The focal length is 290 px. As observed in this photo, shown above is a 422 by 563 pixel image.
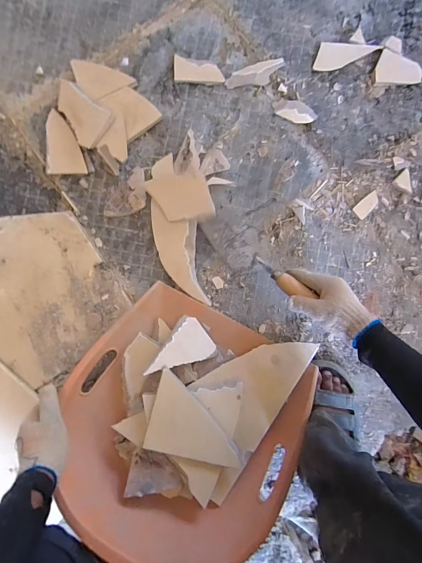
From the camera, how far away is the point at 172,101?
618 mm

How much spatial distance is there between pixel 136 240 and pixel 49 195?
20.6 cm

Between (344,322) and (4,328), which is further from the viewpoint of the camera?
(4,328)

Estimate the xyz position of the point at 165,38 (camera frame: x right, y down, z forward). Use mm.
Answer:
(-94, -510, 623)

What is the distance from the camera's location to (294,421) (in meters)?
0.530

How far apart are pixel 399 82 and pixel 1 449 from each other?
43.47 inches

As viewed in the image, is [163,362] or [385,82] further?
[385,82]

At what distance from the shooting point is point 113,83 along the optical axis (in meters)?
0.597

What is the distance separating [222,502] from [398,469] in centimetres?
43.3

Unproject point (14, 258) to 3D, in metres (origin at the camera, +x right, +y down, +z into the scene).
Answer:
(-0.403, -0.046, 0.601)

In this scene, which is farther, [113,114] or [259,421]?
[113,114]

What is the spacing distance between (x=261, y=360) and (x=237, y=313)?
10.7 centimetres

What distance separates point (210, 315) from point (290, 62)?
556mm

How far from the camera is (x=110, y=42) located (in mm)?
626

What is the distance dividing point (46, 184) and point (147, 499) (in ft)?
2.112

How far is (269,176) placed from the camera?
60.4 cm

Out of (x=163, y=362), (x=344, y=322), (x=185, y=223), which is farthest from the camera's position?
(x=185, y=223)

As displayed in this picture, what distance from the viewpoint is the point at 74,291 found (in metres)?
0.593

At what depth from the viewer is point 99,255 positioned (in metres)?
0.599

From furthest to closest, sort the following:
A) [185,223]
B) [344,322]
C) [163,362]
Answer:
[185,223], [163,362], [344,322]

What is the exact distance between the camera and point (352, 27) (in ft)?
1.996

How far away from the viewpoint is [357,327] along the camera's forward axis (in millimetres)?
441

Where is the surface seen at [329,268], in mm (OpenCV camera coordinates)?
(247, -27, 602)
